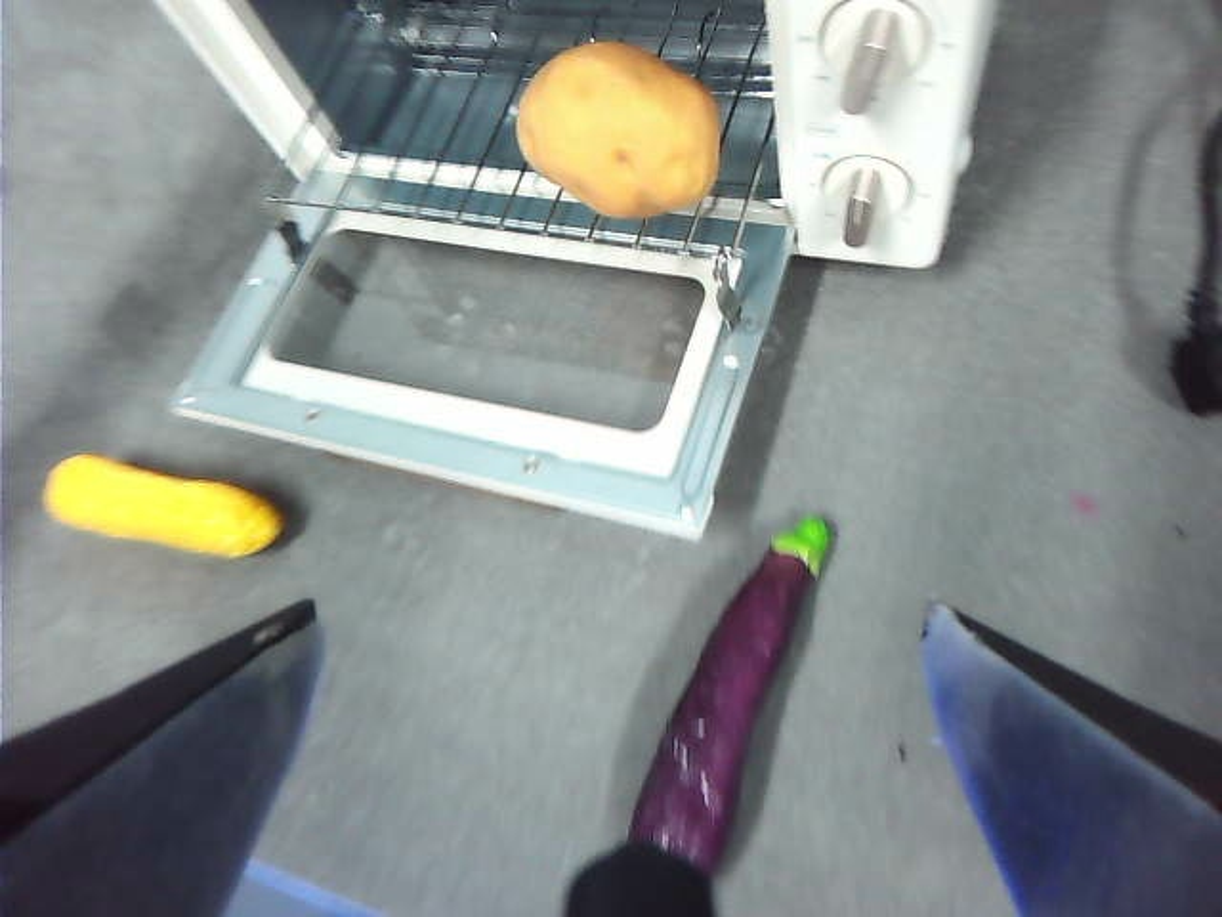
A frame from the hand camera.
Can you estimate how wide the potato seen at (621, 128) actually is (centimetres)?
8.5 centimetres.
